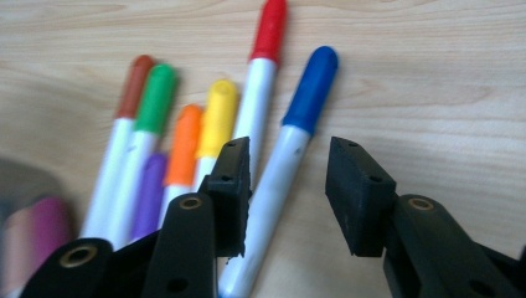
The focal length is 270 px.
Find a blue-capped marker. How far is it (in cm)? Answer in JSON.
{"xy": [298, 124], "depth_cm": 12.8}
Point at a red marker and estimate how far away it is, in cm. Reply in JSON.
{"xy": [251, 122], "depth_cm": 13.9}
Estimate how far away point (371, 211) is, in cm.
7.2
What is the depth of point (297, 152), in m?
0.127
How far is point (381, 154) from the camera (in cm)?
12.7
